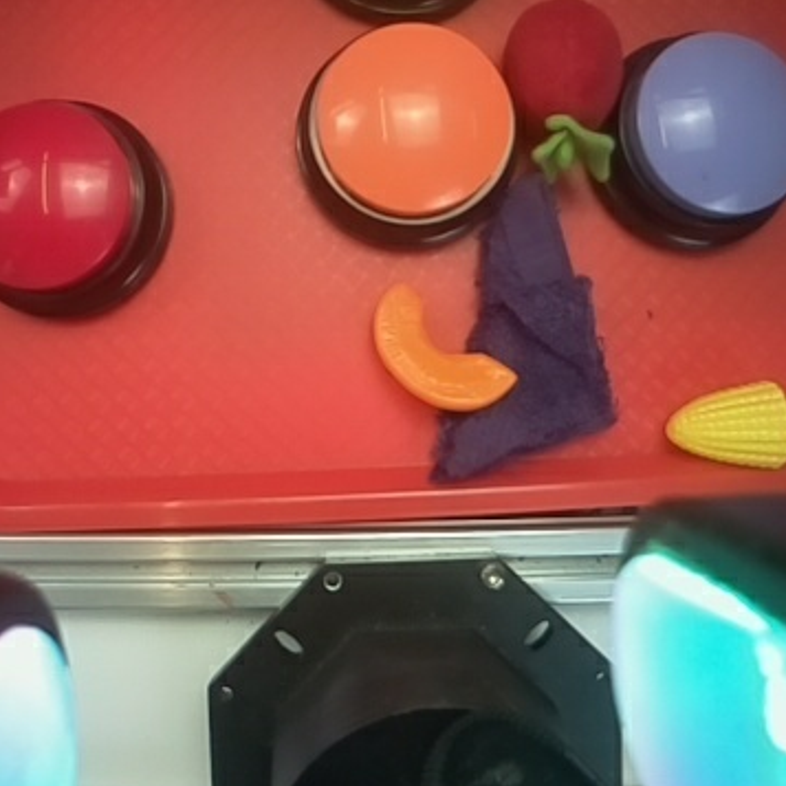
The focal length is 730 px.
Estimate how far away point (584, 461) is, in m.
0.289
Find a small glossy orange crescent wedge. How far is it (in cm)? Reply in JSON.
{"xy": [439, 357], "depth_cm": 27.7}
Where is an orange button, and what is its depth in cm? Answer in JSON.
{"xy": [408, 122], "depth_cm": 26.2}
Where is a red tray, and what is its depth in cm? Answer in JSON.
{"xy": [188, 393], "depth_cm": 29.3}
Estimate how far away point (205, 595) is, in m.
0.285
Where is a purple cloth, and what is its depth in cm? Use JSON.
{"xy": [533, 331], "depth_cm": 27.5}
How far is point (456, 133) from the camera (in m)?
0.262
